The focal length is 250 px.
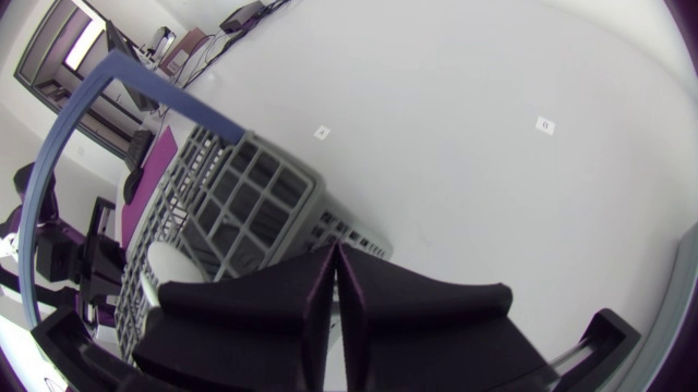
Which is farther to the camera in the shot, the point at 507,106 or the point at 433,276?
the point at 507,106

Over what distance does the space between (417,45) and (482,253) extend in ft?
0.85

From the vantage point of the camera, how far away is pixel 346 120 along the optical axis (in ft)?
0.89

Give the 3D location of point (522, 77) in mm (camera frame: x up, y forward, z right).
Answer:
(109, 187, 190)

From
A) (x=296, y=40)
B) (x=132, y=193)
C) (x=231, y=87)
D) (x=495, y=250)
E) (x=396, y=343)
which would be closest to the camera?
(x=396, y=343)

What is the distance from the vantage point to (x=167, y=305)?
0.126ft

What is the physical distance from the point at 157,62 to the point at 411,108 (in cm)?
132.4

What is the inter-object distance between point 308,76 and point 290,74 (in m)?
0.05

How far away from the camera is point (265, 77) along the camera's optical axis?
417 millimetres

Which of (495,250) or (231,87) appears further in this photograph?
(231,87)

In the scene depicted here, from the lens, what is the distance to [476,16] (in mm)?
251

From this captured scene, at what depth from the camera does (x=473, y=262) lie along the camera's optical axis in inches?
5.99

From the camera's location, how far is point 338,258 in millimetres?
88

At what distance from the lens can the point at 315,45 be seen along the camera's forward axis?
0.39 m

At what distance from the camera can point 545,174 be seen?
0.15 meters

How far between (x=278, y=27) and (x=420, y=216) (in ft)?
1.96

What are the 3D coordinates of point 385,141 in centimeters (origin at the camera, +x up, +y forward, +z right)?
(4.1, 23.3, 4.5)
